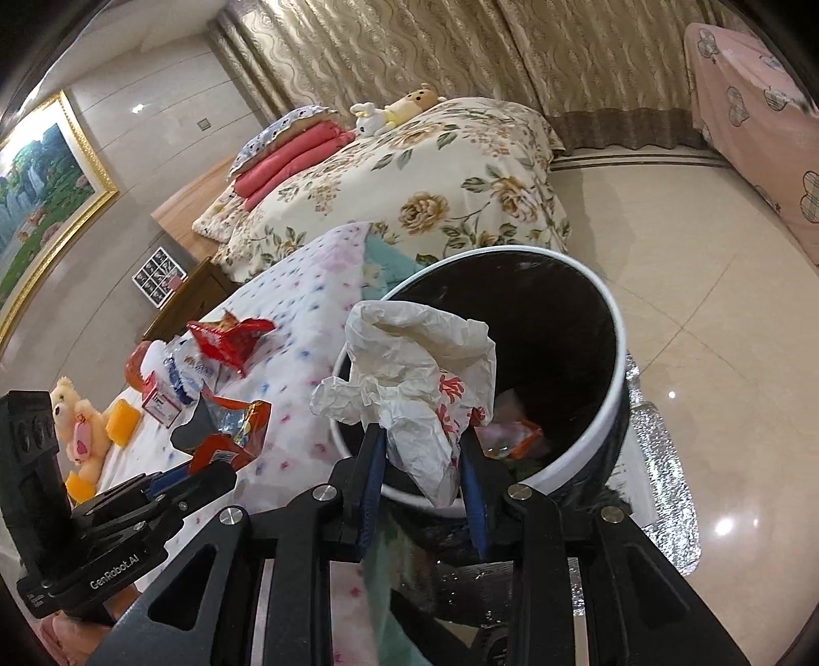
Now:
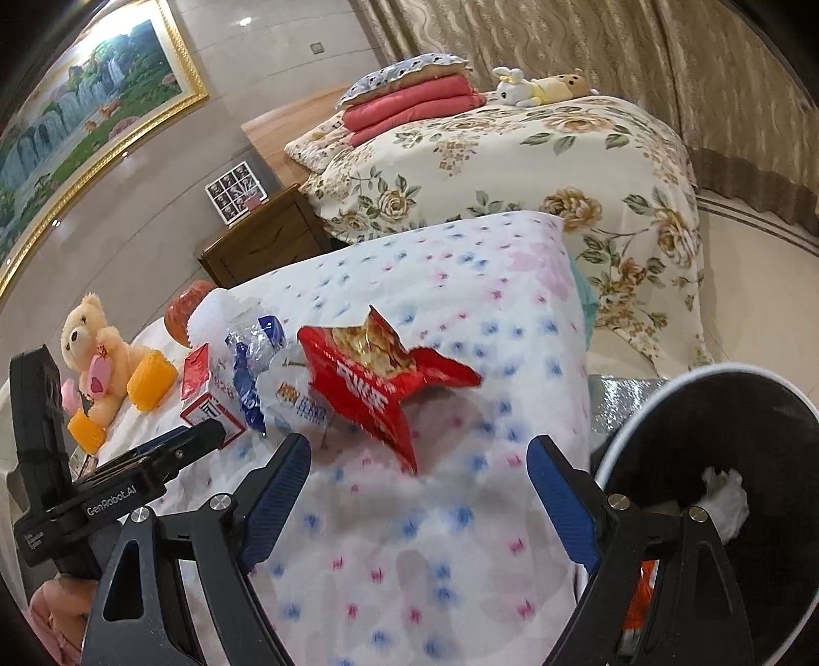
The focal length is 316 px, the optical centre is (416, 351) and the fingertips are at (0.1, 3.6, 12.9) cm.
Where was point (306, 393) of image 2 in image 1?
[199, 360]
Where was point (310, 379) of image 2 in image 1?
[199, 351]
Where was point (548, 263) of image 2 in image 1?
[333, 254]
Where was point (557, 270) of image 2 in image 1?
[340, 257]
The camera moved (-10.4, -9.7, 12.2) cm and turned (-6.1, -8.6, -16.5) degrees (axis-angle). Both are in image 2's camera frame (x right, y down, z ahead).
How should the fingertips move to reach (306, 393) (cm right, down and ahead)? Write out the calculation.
Match in image 1: (199, 360)
Lens distortion: too large to triangulate
Estimated depth ≈ 15.8 cm
Right of the camera ≈ -5.8 cm
Down from the camera ≈ 2.2 cm
From the fingertips = (right, down, depth) − fingertips = (-5.8, 2.2, 15.8) − (0.1, 3.6, 12.9) = (-5.9, -1.4, 2.9) cm
Between the fingers? no
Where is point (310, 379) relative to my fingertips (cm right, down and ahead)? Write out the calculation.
Match in image 1: (199, 351)
Lens distortion: too large to triangulate
Estimated depth ≈ 15.8 cm
Right of the camera ≈ -5.5 cm
Down from the camera ≈ 1.4 cm
From the fingertips = (right, down, depth) − fingertips = (-5.5, 1.4, 15.8) − (0.1, 3.6, 12.9) = (-5.6, -2.2, 2.9) cm
Between the fingers? no
